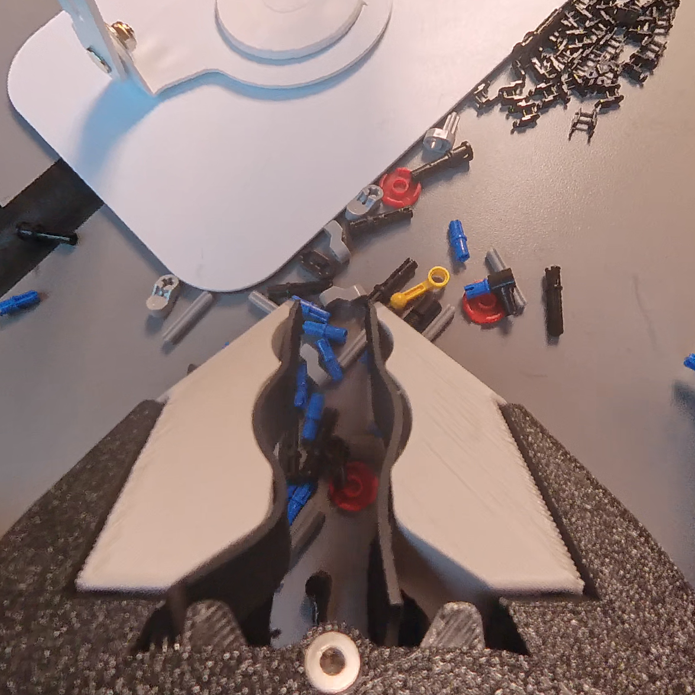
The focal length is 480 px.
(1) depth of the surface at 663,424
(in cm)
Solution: About 15.4 centimetres
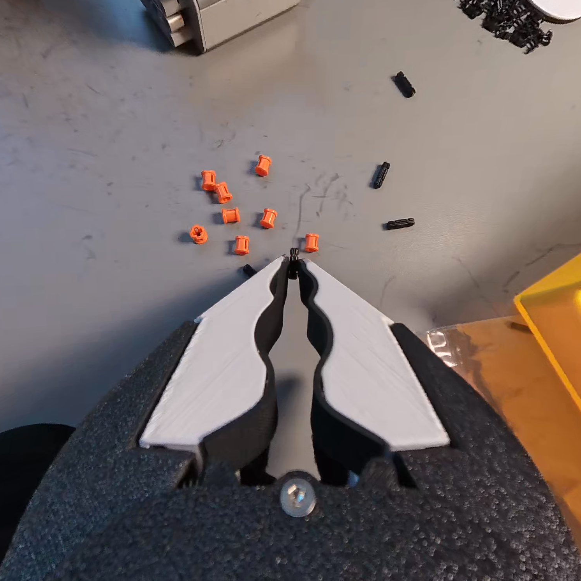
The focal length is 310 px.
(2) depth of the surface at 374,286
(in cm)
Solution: About 16.8 centimetres
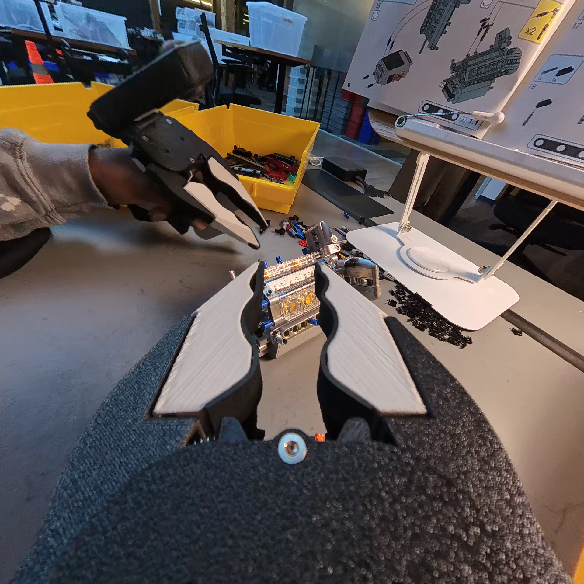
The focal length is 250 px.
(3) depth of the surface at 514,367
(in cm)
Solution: About 25.4 centimetres
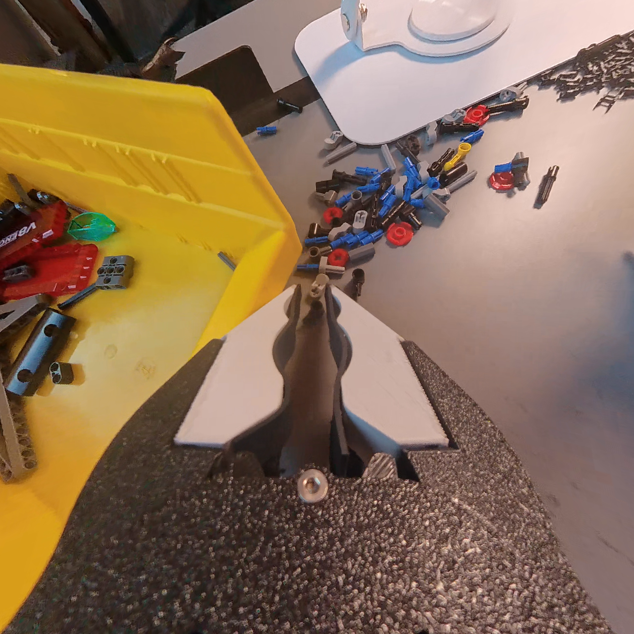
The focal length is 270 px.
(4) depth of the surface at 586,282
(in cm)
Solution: About 13.9 centimetres
